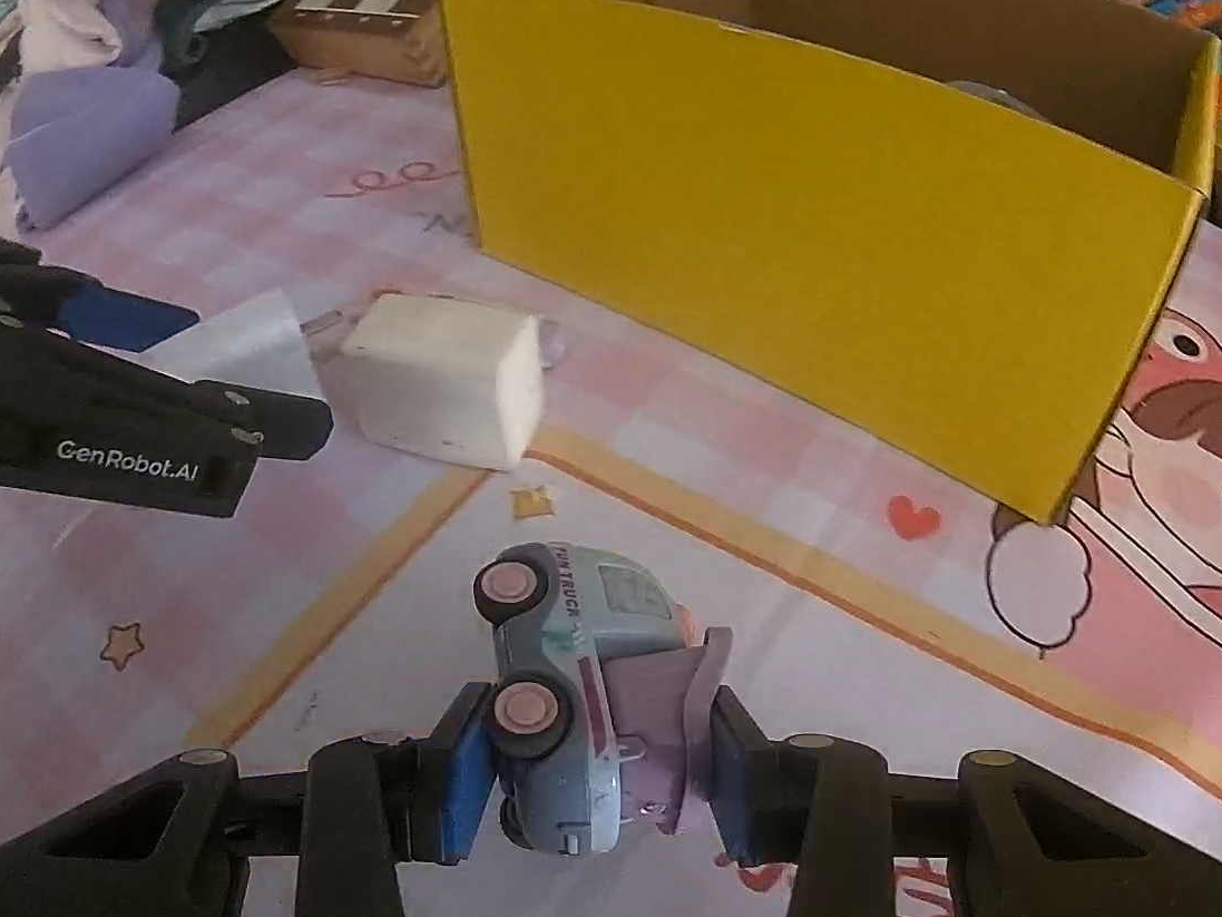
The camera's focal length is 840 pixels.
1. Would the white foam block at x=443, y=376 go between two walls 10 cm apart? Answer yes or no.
Yes.
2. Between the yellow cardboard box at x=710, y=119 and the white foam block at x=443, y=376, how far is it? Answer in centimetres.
~10.3 cm.
